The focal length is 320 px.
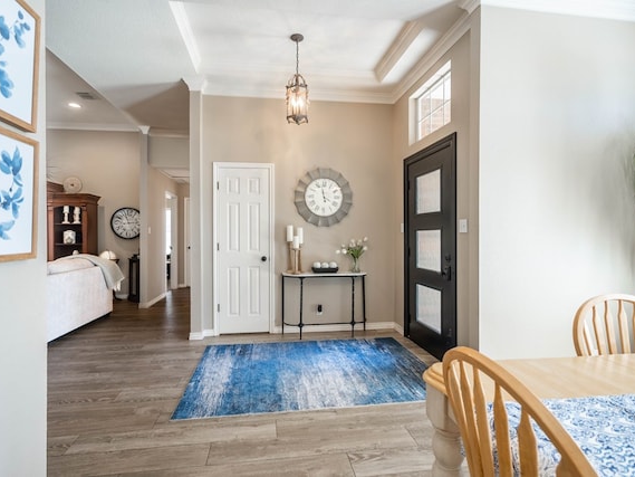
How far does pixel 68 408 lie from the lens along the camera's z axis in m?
2.18

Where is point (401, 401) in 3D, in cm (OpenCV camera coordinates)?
(59, 116, 231)

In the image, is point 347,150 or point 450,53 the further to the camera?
point 347,150

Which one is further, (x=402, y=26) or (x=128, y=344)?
(x=128, y=344)

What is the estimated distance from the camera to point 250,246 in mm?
3889

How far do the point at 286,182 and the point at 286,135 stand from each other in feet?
1.87

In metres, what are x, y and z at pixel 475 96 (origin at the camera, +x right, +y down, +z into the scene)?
(1.19, -1.06, 2.44)

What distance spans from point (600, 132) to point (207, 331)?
13.7 ft

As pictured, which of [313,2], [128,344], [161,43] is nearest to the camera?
[313,2]

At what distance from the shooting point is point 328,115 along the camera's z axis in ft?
13.2

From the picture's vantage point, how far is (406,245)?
3801 mm

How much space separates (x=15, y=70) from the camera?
110 centimetres

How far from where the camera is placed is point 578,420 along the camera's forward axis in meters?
0.87

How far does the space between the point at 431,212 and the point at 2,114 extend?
313 cm

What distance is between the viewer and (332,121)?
402cm

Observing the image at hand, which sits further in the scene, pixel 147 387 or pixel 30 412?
pixel 147 387

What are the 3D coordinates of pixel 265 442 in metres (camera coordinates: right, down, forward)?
(-0.30, 1.17, 1.84)

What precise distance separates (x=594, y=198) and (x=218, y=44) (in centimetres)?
357

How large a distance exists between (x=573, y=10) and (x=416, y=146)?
5.10ft

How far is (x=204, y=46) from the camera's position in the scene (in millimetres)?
3209

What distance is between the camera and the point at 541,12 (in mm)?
2474

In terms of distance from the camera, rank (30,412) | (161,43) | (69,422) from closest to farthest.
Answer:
(30,412) → (69,422) → (161,43)

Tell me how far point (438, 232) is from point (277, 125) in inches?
88.4
